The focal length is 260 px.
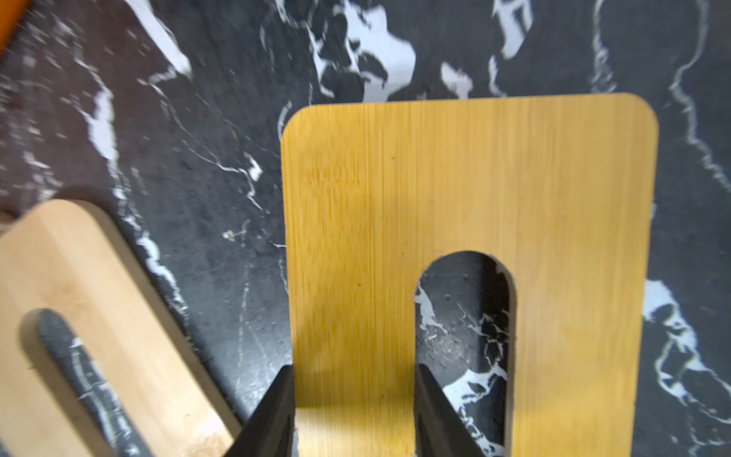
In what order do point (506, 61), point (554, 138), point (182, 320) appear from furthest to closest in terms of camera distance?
point (182, 320) > point (506, 61) > point (554, 138)

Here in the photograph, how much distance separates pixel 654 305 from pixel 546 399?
0.065m

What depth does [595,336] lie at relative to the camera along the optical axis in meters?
0.091

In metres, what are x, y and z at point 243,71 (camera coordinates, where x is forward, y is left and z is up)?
(0.111, 0.048, 0.065)

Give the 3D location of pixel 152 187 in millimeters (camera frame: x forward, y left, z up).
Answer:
(119, 94, 19)

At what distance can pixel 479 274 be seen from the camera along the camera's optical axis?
113 mm

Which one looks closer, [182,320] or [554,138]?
[554,138]

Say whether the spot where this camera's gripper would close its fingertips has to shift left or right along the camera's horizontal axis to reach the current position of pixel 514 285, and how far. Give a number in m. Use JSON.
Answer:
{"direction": "right", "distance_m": 0.055}

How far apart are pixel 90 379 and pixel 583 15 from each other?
0.273m

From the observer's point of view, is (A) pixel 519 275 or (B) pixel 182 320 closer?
(A) pixel 519 275

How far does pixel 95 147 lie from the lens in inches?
4.69

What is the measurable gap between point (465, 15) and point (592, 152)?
6.9cm

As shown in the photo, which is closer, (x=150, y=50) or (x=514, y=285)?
(x=514, y=285)

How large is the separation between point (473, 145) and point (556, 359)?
7.7cm

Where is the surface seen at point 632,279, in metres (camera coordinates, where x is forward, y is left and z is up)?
(0.089, -0.097, -0.016)

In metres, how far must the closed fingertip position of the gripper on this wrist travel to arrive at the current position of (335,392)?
0.009

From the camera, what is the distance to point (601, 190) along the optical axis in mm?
85

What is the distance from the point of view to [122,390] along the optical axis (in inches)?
4.88

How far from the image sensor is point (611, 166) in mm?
84

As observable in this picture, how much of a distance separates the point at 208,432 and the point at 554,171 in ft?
0.587

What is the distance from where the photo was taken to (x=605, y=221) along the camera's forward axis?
0.282 feet

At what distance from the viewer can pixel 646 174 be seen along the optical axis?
8.5cm

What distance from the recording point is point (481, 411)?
0.119 meters

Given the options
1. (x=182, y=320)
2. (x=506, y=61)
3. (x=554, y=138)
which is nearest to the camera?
(x=554, y=138)

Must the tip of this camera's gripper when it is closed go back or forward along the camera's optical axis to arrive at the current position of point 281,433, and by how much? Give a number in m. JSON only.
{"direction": "back", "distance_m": 0.018}

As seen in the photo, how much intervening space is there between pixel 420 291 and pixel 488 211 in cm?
4.6

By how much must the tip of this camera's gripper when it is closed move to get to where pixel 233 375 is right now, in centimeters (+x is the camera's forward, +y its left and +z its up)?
(3.1, 6.0, -1.5)
